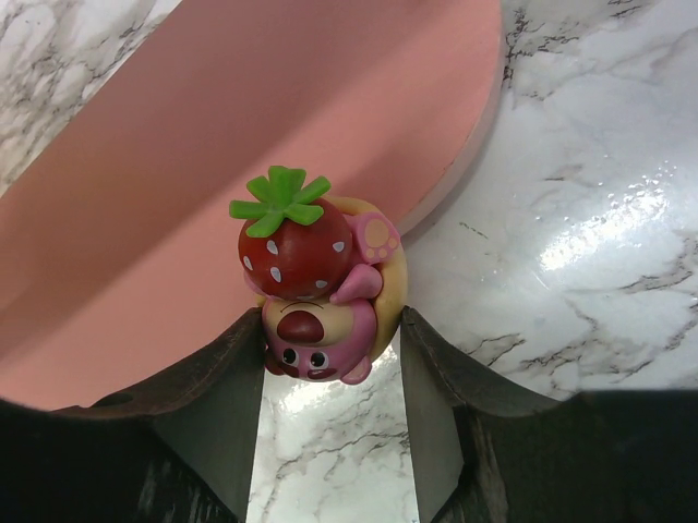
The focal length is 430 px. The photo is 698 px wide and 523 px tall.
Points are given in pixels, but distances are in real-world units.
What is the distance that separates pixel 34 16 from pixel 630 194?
0.460 metres

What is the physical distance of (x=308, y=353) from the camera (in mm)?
131

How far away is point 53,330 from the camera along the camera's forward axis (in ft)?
0.839

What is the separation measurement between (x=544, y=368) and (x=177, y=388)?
0.137m

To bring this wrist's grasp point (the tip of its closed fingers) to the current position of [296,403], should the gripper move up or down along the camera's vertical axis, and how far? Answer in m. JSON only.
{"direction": "down", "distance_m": 0.049}

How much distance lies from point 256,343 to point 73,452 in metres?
0.077

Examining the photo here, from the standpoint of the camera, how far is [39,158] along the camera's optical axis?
27.9cm

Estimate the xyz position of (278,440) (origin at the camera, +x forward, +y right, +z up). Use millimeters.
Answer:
(213, -37, -89)

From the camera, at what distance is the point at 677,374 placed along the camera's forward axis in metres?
0.146

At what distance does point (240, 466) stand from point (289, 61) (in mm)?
172

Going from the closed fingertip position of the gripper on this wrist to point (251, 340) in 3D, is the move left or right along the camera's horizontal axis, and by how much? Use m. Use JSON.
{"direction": "left", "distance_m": 0.022}

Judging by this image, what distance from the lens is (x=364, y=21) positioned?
18.2 centimetres

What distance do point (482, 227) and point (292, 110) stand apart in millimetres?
99

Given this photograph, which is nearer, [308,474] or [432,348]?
[432,348]

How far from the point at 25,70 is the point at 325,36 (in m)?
0.316

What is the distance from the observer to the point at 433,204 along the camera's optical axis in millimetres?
172

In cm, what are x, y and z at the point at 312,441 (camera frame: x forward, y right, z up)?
(20.5, -1.9, -8.6)

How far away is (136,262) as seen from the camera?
229mm

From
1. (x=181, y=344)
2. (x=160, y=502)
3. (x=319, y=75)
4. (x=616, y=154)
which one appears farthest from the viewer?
(x=181, y=344)

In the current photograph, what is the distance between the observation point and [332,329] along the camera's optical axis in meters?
0.127

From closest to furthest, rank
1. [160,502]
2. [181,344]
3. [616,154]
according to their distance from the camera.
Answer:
[160,502] → [616,154] → [181,344]

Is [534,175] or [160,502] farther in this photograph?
[534,175]

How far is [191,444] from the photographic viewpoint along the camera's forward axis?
0.239 ft

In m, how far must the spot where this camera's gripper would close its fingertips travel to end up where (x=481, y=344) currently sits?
0.066

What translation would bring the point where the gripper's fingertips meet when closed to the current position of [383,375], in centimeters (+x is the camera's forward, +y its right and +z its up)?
(4.4, 2.0, -3.1)

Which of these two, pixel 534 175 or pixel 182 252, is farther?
pixel 182 252

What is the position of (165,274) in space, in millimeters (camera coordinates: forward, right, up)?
(219, -96, -5)
